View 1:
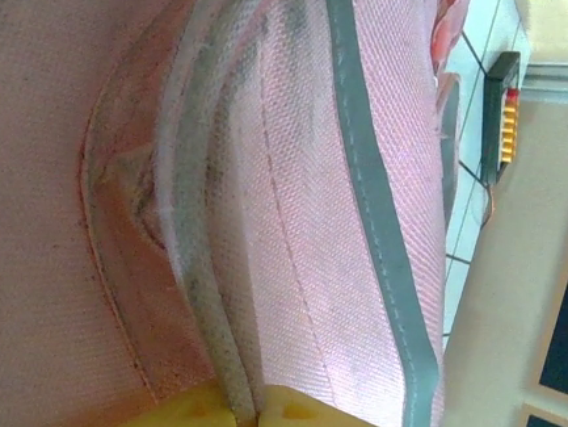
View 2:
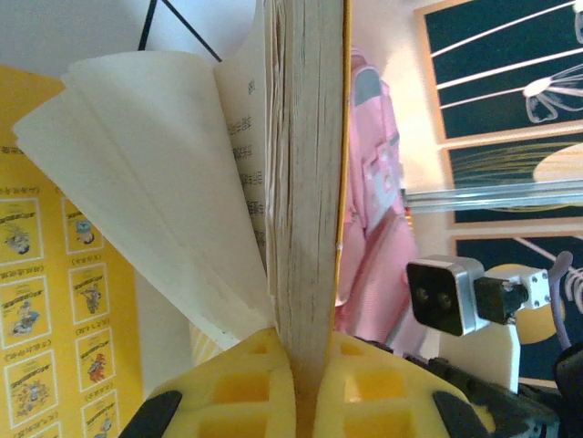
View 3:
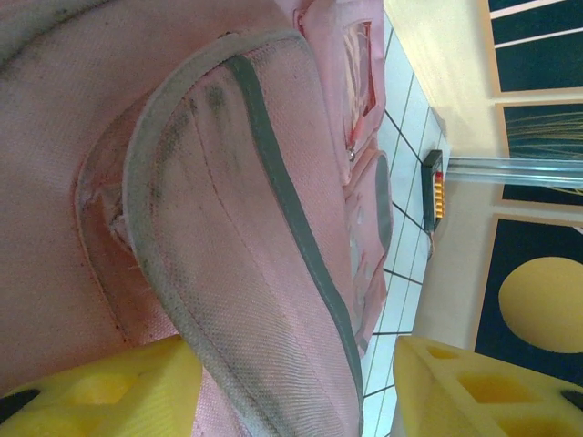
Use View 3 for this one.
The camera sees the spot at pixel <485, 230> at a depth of seventy-seven centimetres.
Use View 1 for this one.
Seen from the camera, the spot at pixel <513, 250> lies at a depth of seventy-seven centimetres.
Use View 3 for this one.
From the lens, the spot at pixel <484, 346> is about seventy-two centimetres away.
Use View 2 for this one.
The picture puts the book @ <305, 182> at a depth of seven centimetres.
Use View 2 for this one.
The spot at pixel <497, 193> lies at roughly eighty-seven centimetres from the camera.
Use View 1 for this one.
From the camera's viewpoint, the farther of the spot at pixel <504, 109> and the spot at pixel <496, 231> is the spot at pixel <496, 231>.
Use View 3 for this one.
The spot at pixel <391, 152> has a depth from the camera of fifty-two centimetres.
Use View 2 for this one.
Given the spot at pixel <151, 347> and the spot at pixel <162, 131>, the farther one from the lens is the spot at pixel <151, 347>.
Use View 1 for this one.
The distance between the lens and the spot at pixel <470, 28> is fifty-two centimetres.
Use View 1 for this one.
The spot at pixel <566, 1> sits sixty centimetres from the camera.
